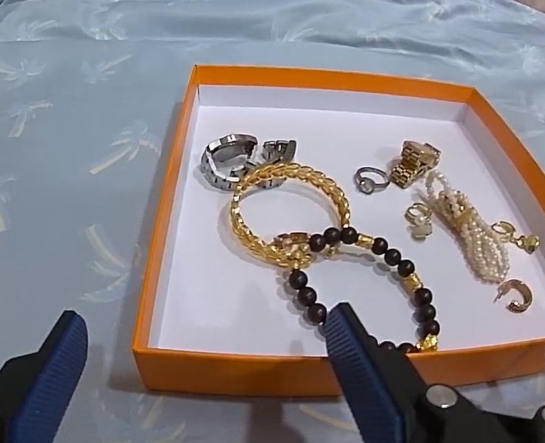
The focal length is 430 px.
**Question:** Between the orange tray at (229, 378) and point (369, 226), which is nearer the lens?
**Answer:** The orange tray at (229, 378), by the look of it.

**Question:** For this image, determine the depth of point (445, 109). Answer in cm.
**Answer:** Close to 29.5 cm.

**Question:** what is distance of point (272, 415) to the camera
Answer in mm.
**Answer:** Maybe 141 mm.

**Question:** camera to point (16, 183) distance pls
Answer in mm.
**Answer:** I'd estimate 213 mm.

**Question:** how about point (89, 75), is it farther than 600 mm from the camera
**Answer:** Nope

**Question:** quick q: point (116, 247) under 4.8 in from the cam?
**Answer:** Nope

